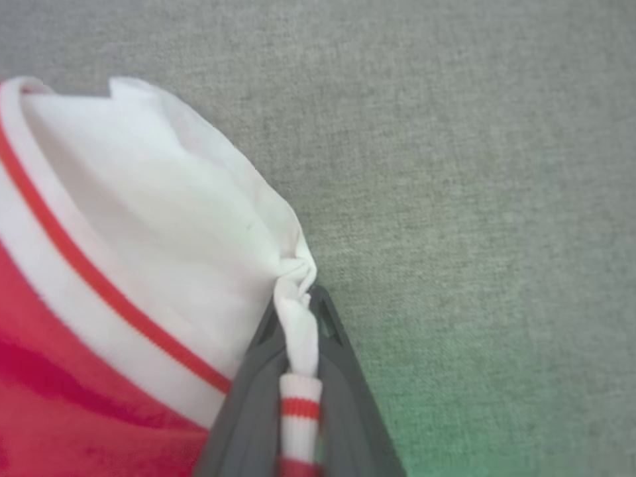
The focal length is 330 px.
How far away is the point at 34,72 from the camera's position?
0.352 feet

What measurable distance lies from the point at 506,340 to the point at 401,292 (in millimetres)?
32

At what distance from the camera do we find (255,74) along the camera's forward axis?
0.109 metres

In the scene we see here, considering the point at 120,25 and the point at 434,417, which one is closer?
the point at 434,417

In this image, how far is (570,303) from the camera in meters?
0.098

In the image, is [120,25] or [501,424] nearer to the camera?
[501,424]

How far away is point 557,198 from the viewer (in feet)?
0.343

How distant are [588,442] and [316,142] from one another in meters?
0.114

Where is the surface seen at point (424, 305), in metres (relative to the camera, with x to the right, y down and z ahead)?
(0.030, 0.019, 0.097)

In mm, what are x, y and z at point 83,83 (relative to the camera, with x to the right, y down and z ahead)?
(-81, -54, 106)

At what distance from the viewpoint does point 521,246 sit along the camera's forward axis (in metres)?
0.101

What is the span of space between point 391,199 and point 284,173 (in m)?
0.034

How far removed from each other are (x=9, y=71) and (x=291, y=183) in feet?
0.369

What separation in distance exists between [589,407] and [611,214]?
5.7 cm

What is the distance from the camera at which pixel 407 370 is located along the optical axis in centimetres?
9.3

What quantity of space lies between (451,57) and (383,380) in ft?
0.352

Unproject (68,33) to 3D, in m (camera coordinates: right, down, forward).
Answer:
(-0.092, -0.076, 0.112)

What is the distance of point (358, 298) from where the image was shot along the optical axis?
96mm

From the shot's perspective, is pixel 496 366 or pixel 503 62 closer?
pixel 496 366

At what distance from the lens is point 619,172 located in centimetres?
10.8

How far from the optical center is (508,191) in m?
0.105
